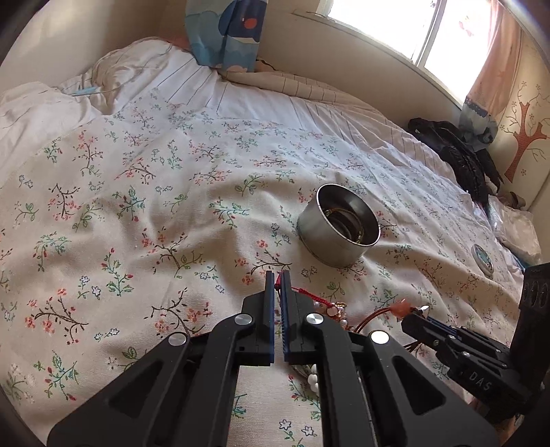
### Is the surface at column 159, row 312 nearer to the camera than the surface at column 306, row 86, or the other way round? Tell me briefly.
The surface at column 159, row 312 is closer to the camera.

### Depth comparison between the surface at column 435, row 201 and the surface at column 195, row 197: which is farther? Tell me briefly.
The surface at column 435, row 201 is further.

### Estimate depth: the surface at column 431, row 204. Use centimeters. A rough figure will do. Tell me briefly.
Maybe 40 cm.

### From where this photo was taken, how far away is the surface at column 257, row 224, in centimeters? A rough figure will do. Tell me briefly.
23 cm, roughly.

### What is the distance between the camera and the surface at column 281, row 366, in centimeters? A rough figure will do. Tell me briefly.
14 cm.

